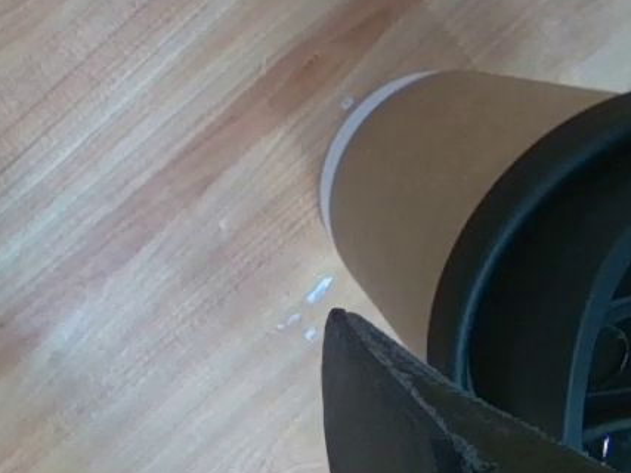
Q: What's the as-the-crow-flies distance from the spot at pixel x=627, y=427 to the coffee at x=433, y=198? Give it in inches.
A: approx. 2.1 inches
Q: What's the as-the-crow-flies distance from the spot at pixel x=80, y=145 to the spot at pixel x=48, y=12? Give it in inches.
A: approx. 1.3 inches
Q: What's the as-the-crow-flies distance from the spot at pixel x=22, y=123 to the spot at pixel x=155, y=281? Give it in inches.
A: approx. 2.3 inches
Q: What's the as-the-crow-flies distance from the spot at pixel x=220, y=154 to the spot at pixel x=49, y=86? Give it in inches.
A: approx. 1.9 inches
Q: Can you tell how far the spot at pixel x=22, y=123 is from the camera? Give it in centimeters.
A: approx. 22.7 centimeters
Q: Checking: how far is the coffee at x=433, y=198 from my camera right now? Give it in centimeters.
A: approx. 19.4 centimeters
